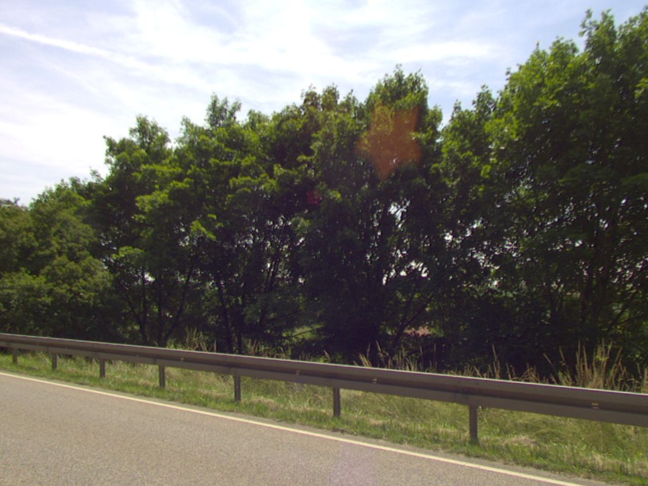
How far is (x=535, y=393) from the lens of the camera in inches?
679

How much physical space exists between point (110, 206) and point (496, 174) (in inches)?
762

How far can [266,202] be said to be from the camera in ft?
70.4

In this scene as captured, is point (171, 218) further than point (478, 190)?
Yes

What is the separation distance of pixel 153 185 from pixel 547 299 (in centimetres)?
1661

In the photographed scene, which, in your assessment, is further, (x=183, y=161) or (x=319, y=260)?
(x=183, y=161)

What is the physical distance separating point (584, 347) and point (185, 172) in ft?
48.7

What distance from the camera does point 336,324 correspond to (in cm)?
2004

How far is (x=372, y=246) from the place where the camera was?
61.3 ft

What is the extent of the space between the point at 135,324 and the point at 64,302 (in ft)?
54.6

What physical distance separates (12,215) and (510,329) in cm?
1747

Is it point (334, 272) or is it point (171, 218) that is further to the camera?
point (171, 218)

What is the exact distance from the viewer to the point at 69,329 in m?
20.7

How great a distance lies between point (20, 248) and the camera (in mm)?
21554

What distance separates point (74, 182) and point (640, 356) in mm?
24559

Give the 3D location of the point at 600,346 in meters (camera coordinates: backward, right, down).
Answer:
(-17.39, 7.73, 2.83)

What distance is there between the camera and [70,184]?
2901cm

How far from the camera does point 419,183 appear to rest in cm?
1702

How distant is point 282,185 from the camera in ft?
63.2

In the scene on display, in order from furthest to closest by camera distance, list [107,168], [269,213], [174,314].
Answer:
[174,314] → [107,168] → [269,213]

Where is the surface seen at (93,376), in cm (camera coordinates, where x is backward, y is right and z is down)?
(-1299, -498, 281)

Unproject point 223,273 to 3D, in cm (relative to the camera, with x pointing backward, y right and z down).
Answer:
(-2162, -356, 106)

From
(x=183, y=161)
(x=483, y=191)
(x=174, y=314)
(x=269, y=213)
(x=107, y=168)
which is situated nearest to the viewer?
(x=483, y=191)
